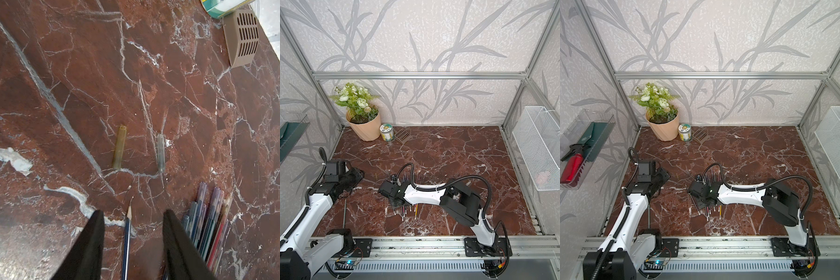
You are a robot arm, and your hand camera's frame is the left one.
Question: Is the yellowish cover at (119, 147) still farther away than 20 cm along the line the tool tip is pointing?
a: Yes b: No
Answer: b

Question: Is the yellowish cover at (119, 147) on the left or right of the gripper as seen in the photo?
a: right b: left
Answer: b

